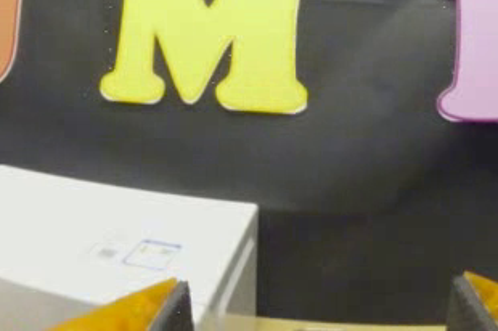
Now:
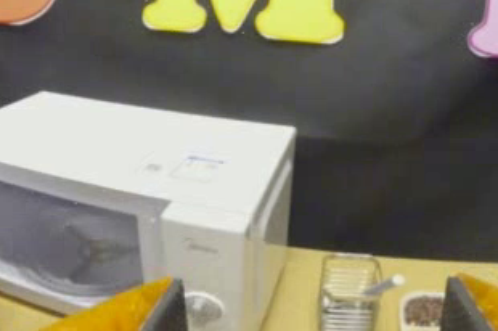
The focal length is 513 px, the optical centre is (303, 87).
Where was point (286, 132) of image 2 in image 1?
[248, 210]
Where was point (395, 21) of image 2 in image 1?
[361, 87]
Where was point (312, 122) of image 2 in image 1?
[277, 195]
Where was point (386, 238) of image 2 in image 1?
[359, 306]
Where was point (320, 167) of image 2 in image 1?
[287, 241]
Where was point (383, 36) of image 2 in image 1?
[348, 102]
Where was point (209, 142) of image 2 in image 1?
[165, 224]
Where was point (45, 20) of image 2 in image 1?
[3, 88]
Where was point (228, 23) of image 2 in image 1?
[188, 94]
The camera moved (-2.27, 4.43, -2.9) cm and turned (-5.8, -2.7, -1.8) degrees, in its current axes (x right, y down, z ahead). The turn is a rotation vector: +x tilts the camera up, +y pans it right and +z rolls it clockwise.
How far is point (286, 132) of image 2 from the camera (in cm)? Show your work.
In image 1: (248, 210)
Lens distortion: too large to triangulate
Depth by eye ~ 72.2 cm
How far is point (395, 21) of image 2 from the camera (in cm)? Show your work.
In image 1: (361, 87)
Lens distortion: too large to triangulate
Depth by eye ~ 85.8 cm
